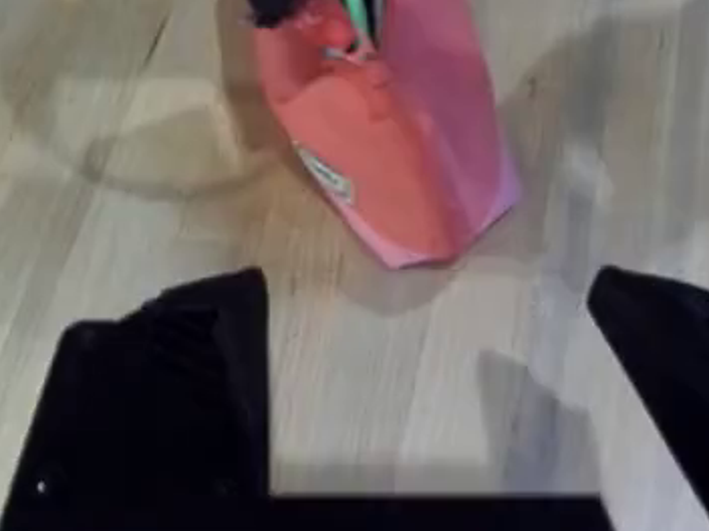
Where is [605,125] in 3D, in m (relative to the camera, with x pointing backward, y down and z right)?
(-0.404, -0.074, 0.131)

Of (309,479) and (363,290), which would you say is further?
(363,290)

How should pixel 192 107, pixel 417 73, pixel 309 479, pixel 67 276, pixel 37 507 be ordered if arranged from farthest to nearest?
1. pixel 192 107
2. pixel 67 276
3. pixel 309 479
4. pixel 417 73
5. pixel 37 507

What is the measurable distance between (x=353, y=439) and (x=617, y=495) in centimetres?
11.7

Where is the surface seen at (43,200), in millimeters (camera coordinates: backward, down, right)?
(-371, -34, -164)

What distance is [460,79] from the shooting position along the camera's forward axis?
31.7 centimetres

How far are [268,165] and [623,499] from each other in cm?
22.8

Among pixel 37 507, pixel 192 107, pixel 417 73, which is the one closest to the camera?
pixel 37 507

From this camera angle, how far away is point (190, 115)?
39.2 centimetres

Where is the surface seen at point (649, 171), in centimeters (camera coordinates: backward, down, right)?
(-39.6, -4.8, 15.0)

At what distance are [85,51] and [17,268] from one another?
13.4 centimetres

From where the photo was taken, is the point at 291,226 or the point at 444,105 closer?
the point at 444,105

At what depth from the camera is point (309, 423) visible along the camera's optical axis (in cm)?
34.3

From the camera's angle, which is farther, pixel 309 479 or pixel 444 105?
pixel 309 479

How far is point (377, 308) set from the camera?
1.192 ft

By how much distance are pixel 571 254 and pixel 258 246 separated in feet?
0.51

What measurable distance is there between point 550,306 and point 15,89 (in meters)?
0.31

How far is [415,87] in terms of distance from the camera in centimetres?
29.4

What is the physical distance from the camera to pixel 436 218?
335 millimetres

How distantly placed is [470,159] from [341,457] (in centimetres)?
14.7

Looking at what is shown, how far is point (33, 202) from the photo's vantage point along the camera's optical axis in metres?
0.37

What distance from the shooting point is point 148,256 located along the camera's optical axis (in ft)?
1.20

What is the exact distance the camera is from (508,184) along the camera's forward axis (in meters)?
0.38
